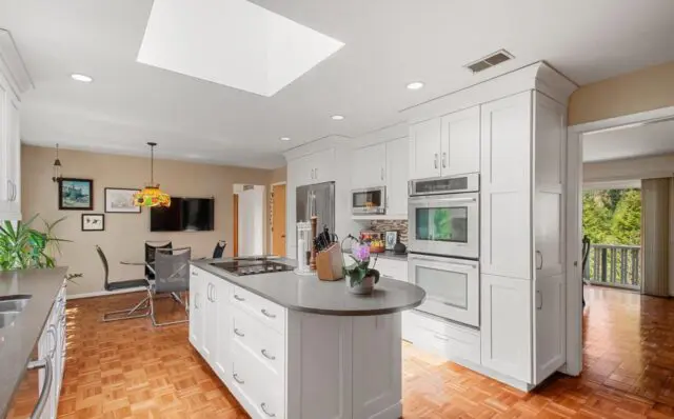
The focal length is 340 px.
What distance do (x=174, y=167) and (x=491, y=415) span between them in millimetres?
6110

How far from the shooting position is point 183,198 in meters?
6.36

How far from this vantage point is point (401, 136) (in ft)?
12.4

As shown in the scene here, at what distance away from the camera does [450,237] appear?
2.97 metres

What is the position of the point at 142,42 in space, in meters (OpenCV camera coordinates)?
(-1.20, -1.03, 2.13)

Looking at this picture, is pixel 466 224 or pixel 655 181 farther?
pixel 655 181

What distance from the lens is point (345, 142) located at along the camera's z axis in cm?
446

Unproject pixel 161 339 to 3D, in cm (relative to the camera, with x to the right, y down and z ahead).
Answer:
(-183, 135, 357)

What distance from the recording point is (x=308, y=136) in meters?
4.40

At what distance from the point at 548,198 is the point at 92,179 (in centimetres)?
633

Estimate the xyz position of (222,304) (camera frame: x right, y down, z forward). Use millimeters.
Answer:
(-841, 701, 2525)

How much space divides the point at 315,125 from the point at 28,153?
4.51 metres

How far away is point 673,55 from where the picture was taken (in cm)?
216

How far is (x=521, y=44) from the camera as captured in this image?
2.04 meters

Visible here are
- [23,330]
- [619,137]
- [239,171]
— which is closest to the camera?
[23,330]

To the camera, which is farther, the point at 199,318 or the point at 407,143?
the point at 407,143

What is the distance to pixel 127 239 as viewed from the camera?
5.86 meters

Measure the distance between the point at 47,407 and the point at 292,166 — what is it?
13.5 ft

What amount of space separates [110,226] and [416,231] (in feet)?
16.9

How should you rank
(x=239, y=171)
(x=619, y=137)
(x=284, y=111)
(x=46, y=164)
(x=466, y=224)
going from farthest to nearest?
1. (x=239, y=171)
2. (x=46, y=164)
3. (x=619, y=137)
4. (x=284, y=111)
5. (x=466, y=224)

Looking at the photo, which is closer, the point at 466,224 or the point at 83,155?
the point at 466,224

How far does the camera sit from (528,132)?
2.45 metres

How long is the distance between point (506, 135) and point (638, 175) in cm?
518
